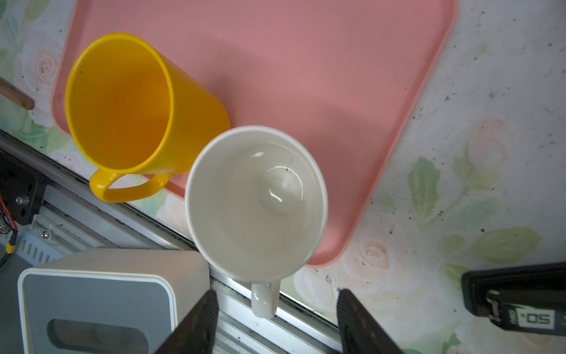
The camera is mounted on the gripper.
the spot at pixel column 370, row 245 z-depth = 19.9cm
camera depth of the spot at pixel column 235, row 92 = 21.1cm
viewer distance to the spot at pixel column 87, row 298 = 18.5cm
